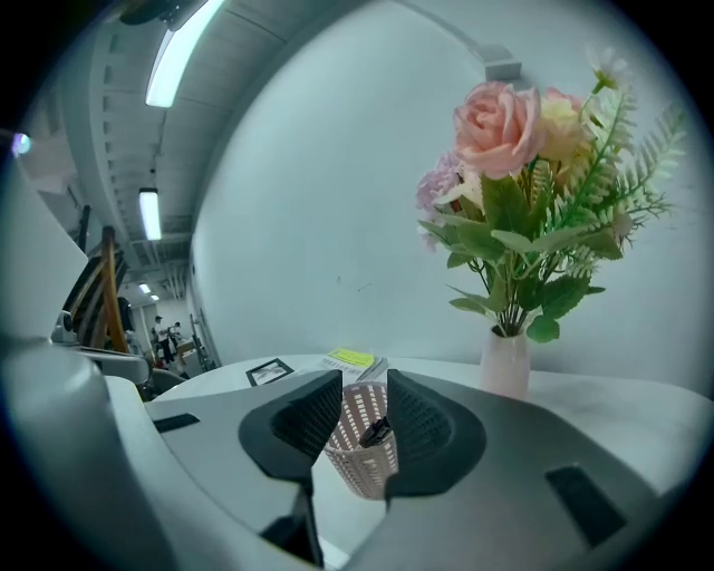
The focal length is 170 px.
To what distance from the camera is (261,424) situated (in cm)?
4.2

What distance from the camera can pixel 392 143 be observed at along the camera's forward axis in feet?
1.034

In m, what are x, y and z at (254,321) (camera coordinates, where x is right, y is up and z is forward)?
(-0.581, -0.200, 0.836)

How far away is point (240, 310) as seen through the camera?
3.136 feet

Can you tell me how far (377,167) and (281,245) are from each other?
16.74 inches

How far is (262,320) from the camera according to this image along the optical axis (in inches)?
30.27

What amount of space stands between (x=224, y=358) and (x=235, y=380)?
1870 mm

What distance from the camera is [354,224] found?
1.323ft

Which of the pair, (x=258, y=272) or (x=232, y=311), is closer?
(x=258, y=272)

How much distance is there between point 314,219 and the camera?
0.473m

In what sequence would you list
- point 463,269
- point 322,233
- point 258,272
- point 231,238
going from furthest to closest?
1. point 231,238
2. point 258,272
3. point 322,233
4. point 463,269

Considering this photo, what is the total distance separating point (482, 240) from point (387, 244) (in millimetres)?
274

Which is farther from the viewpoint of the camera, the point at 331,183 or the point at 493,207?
the point at 331,183

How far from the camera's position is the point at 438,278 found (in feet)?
1.036

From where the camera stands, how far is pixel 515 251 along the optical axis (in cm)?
8.4

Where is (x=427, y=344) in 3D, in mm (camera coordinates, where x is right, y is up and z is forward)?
(148, -128, 344)

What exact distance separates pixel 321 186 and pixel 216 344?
2517 millimetres

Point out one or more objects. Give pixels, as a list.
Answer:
- pen holder (354, 465)
- marker (376, 429)
